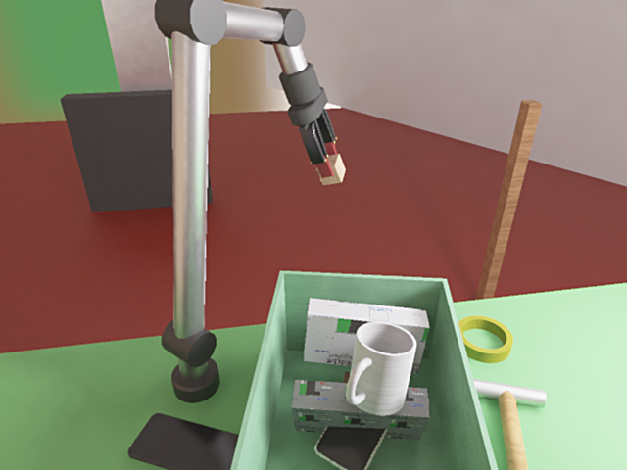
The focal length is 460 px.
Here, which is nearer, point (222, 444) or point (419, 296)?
point (222, 444)

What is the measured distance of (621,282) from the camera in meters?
2.386

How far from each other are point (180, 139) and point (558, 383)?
69.6 centimetres

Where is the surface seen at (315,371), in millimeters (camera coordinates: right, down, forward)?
(4, 229, 774)

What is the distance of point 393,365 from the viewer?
54.7 cm

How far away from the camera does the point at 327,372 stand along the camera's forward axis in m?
0.773

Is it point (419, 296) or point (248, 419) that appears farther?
point (419, 296)

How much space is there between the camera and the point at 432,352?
2.526 feet

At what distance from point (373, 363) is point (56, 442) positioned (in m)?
0.480

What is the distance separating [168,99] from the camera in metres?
2.752

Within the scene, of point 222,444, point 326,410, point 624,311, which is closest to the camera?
point 326,410

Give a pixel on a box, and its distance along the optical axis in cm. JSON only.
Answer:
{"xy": [343, 325], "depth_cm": 67.4}

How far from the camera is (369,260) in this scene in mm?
2557

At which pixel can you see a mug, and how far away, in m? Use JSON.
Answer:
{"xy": [380, 368], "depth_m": 0.549}

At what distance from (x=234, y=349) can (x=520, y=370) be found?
0.493 metres

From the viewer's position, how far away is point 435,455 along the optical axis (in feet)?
2.112

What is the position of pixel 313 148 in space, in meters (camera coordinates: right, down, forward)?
(0.001, -0.153, 0.815)

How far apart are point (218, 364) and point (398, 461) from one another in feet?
1.088

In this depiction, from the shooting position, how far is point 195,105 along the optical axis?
55.0cm
